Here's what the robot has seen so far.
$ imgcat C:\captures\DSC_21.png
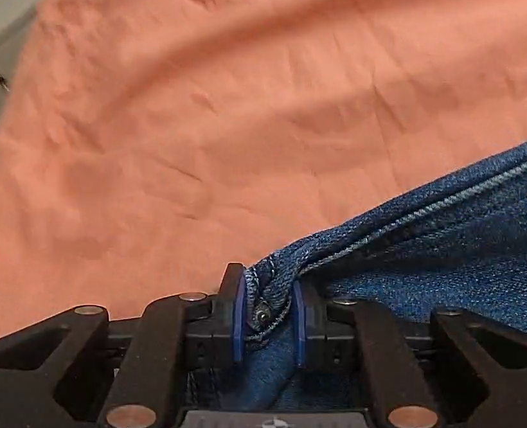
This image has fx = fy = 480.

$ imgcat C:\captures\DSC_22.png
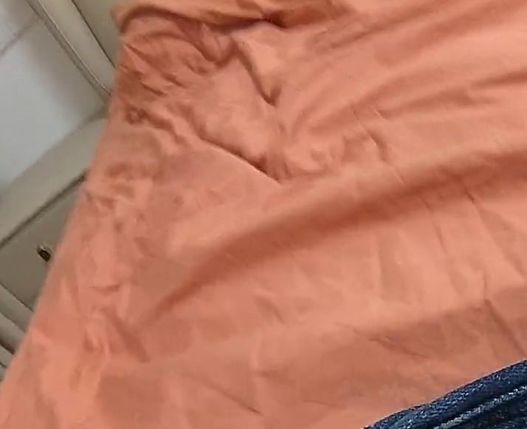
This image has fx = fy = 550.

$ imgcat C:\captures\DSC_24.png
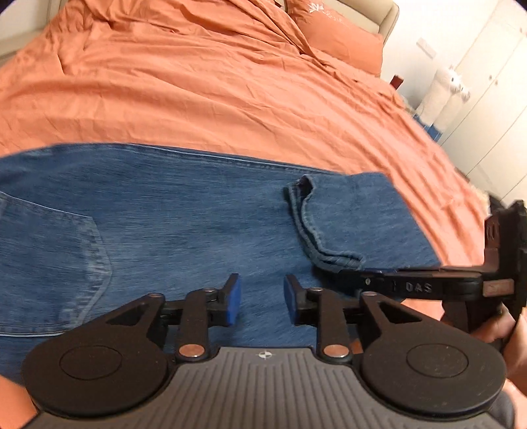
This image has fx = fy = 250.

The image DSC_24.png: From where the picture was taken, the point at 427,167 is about 624 millimeters away.
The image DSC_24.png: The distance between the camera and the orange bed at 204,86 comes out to 390 millimeters.
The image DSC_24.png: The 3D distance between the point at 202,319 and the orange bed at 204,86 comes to 428 millimeters.
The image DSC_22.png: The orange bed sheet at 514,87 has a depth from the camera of 331 millimeters.
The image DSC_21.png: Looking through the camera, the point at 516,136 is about 210 millimeters away.
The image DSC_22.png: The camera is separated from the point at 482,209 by 256 millimeters.
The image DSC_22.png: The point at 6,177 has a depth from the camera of 1413 millimeters.
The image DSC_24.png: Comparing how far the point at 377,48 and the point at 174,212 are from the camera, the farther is the point at 377,48.
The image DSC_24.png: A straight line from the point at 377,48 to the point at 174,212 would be 1453 millimeters long.
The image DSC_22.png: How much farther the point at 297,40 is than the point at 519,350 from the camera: 392 millimeters.
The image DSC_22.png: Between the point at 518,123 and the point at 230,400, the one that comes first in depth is the point at 230,400.
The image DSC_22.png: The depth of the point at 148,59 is 832 millimeters.
